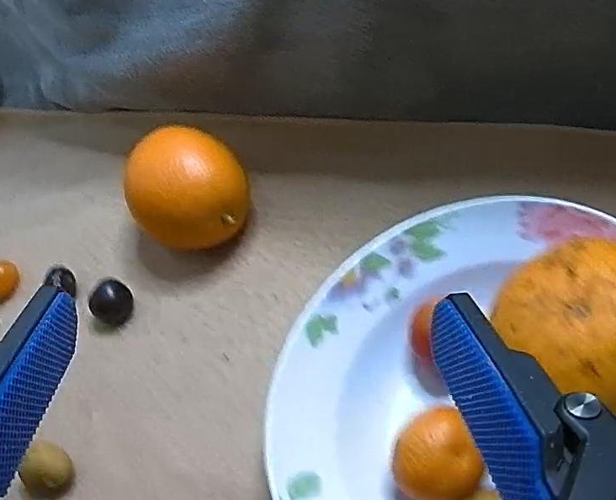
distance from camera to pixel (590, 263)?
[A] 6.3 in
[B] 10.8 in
A
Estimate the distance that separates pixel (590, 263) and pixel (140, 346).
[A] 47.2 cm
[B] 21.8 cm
B
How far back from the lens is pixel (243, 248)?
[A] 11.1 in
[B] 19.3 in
A
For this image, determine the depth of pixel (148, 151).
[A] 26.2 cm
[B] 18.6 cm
A
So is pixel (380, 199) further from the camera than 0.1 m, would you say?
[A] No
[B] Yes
B
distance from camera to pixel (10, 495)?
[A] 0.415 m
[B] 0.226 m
B
